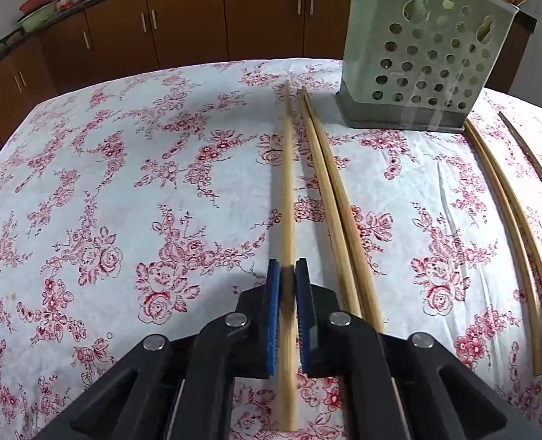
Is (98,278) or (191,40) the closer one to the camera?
(98,278)

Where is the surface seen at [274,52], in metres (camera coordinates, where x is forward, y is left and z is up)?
(1.131, -0.005, 0.821)

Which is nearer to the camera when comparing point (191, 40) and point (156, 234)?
point (156, 234)

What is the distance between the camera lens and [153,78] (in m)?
0.254

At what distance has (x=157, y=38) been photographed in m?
1.001

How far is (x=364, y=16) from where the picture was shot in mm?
131

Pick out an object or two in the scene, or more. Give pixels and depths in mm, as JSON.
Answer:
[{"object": "pale green perforated utensil holder", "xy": [423, 54], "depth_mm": 139}, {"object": "wooden chopstick", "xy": [287, 188], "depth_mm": 159}, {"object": "table", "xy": [115, 178], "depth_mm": 171}]

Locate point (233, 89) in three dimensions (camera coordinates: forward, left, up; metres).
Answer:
(0.230, 0.037, 0.123)

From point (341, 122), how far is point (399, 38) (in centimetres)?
8.6

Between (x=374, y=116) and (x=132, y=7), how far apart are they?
1.348m

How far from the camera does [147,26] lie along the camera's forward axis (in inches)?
36.83

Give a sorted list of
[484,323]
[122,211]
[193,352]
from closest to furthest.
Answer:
[193,352] < [484,323] < [122,211]

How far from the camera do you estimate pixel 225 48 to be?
1095mm

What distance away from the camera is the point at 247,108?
21.2 cm

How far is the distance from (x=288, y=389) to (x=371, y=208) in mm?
110

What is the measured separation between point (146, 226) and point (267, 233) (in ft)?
0.239

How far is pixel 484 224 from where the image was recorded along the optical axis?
0.140 metres

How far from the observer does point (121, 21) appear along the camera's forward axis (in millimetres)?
880
